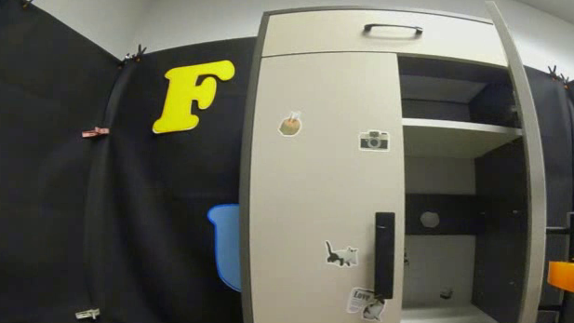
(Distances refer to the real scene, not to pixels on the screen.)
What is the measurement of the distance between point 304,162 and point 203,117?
2.049 ft

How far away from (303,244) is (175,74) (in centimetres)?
95.8

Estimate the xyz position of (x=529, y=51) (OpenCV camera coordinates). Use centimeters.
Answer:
(102.3, -66.9, 93.7)

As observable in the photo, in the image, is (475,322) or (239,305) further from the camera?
(239,305)

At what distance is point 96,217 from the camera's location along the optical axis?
0.907 metres

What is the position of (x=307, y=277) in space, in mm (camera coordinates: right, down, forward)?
(30, 213, 448)

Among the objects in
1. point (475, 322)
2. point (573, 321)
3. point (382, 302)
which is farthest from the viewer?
point (573, 321)

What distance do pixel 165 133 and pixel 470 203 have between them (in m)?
1.008

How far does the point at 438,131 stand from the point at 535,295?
15.33 inches

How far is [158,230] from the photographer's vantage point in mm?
918

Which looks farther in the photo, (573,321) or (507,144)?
(573,321)

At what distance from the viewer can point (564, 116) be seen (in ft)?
2.705

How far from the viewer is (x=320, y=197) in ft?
1.559

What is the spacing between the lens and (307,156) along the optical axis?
1.632 feet

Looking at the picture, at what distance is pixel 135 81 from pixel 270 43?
790mm

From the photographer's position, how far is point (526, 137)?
37.5 cm

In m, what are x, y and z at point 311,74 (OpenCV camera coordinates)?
(0.039, -0.187, 0.541)

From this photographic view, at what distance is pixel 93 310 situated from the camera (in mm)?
774

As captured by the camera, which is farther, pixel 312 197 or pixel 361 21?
pixel 361 21

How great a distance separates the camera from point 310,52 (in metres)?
0.556

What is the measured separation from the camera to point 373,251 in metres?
0.436

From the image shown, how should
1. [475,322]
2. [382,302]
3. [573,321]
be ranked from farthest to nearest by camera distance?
[573,321] → [475,322] → [382,302]

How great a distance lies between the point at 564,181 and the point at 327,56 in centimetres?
101.1
